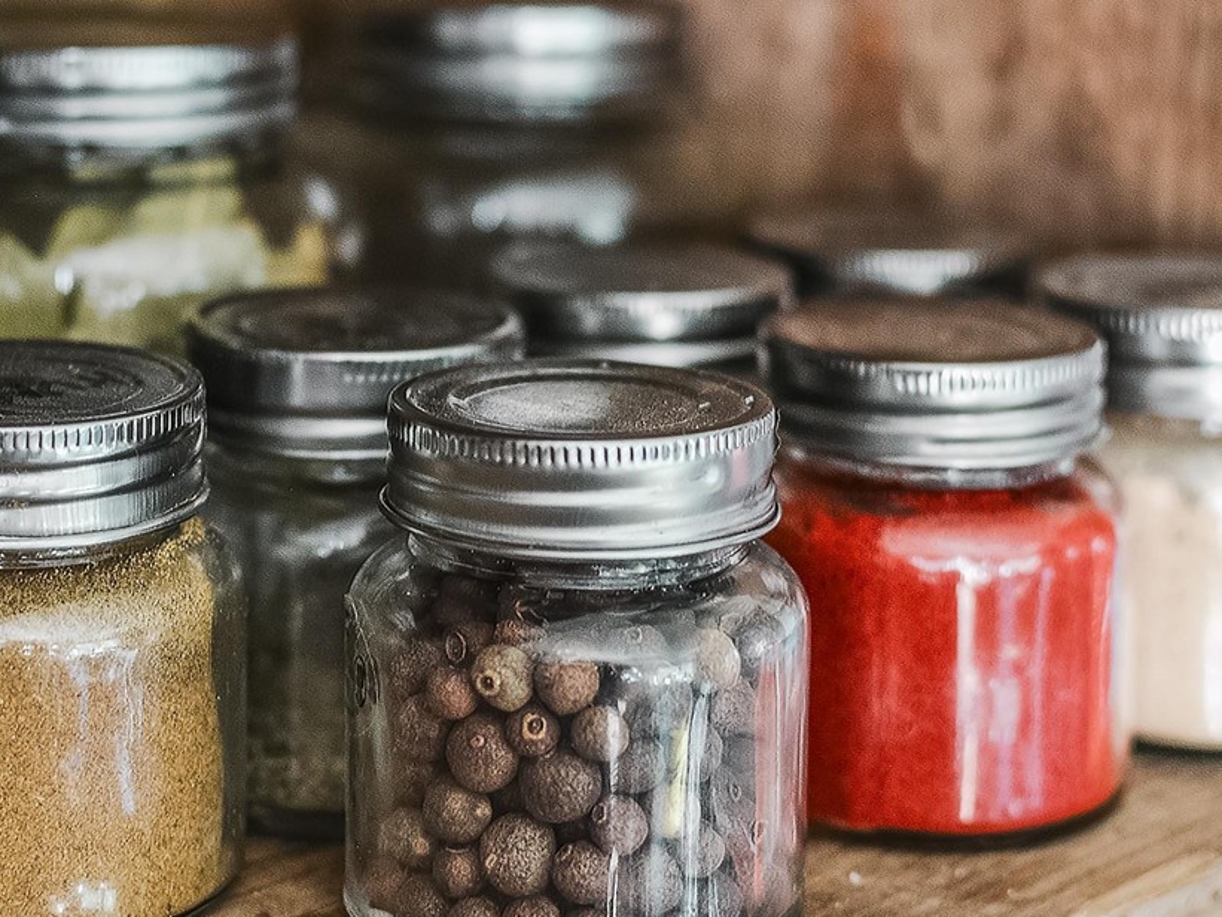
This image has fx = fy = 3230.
the depth at the glass jar body at (91, 240) (centimetres)? Answer: 54.1 cm.
Which is farther away in this picture, pixel (1033, 155) or the silver metal lid at (100, 82)? Answer: Pixel (1033, 155).
Find the depth of the jar of red powder at (951, 563). Answer in centimetres. Answer: 50.1 cm.
Is it pixel (849, 46) or pixel (954, 414) that's closer to the camera? Answer: Pixel (954, 414).
Need depth of the small spice jar at (314, 499) from the camera. Answer in centimetres. Answer: 51.4 cm.
For the log: distance between pixel (1033, 155) and the glass jar body at (91, 240) (centimetres)? Answer: 19.5 cm.
For the log: distance between pixel (572, 783) and the jar of red powder at (951, 563) (centimetres)? Answer: 8.3 cm.
Give me the depth of pixel (572, 783). Answer in centimetres. Answer: 45.4 cm.
